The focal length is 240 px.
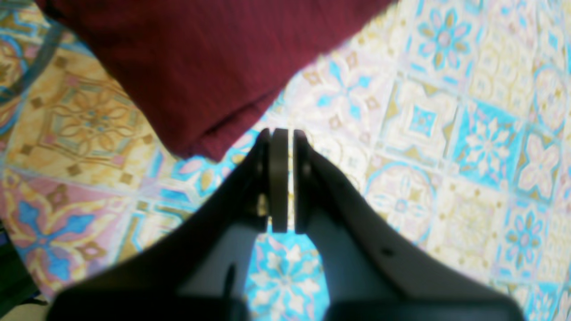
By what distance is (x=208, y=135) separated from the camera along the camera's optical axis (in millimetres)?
192

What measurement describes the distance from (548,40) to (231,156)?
0.383m

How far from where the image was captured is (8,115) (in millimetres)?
158

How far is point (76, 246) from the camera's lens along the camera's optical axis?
0.168 m

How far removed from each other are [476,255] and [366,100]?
0.198m

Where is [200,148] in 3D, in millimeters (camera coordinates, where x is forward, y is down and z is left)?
(190, -10, 66)

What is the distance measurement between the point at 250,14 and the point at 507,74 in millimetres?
279

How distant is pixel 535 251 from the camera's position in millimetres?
270

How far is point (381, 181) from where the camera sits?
0.223 meters

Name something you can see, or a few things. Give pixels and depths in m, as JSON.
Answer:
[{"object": "patterned table", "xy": [446, 133], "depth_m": 0.242}, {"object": "t-shirt", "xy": [214, 67], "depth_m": 0.190}]

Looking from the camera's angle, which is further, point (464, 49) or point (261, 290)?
point (464, 49)

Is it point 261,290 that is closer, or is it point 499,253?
point 261,290

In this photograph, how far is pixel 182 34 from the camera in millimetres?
181

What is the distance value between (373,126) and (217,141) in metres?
0.138

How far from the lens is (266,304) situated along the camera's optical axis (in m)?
0.200

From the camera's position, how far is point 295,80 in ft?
0.675

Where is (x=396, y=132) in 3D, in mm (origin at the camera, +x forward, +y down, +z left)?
(228, -27, -104)
